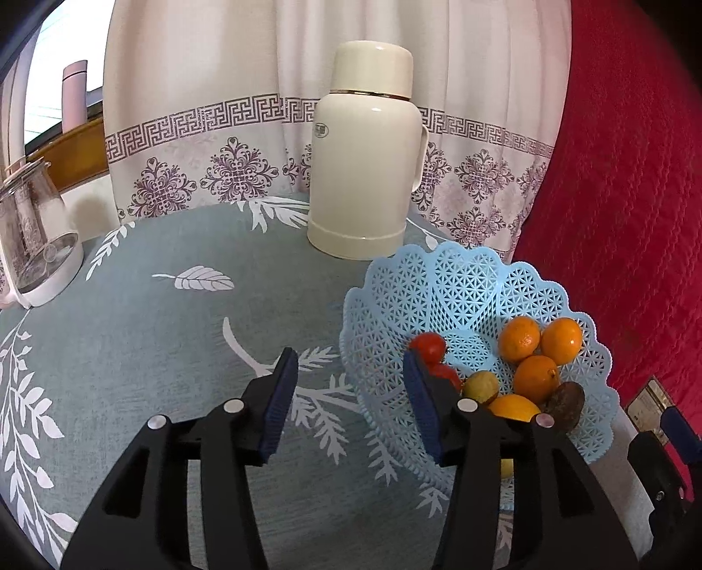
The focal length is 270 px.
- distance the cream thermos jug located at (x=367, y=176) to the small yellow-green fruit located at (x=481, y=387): 216 mm.
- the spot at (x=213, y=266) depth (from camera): 266 mm.
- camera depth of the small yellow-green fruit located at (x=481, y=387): 149 mm.
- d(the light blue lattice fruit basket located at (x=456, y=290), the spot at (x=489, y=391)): 107 mm.
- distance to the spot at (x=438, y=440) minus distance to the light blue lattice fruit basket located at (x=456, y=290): -164 mm.
